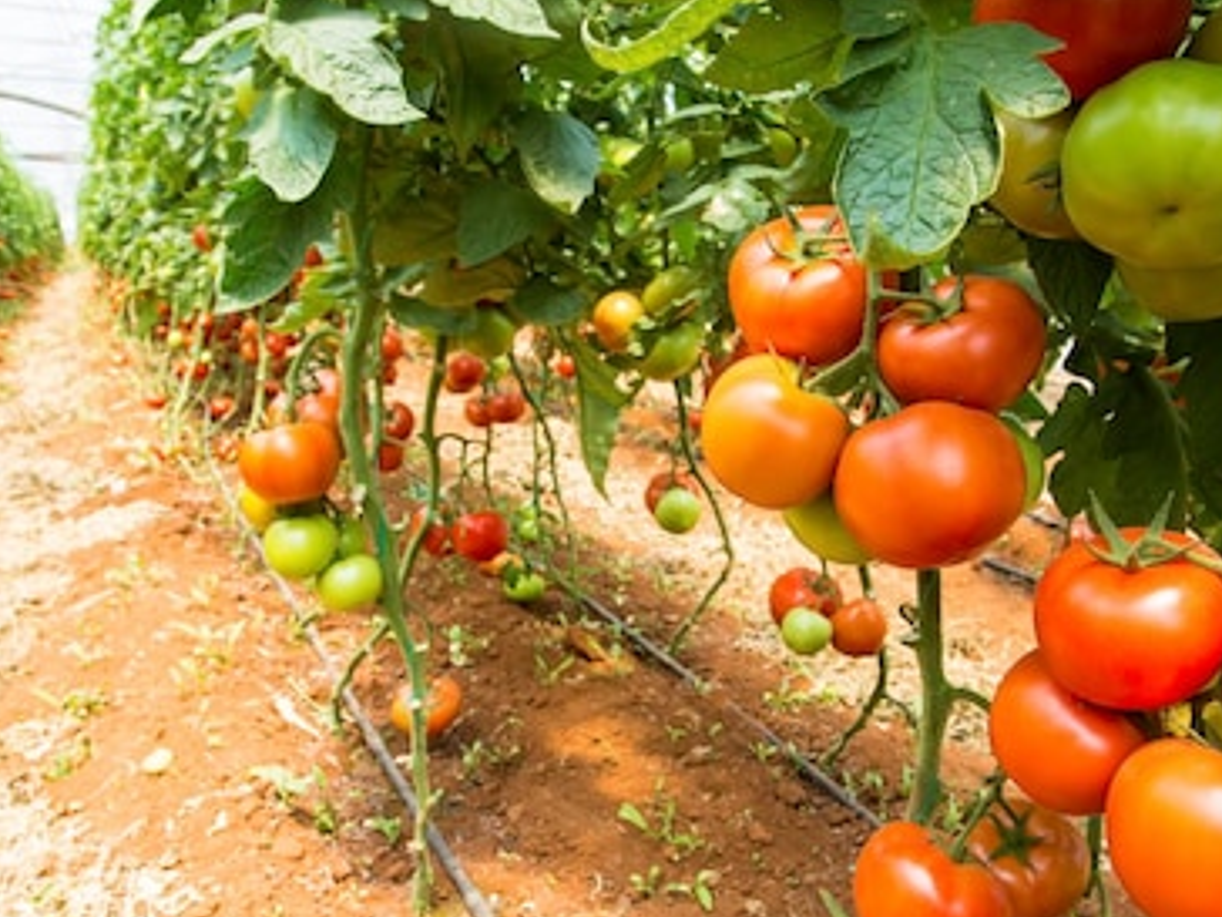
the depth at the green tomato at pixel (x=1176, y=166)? about 356 mm
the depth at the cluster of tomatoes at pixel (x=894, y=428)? about 470 mm
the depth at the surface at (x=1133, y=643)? about 390 mm
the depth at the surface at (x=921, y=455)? about 461 mm
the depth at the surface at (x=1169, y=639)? about 387 mm
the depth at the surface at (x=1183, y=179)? about 353 mm
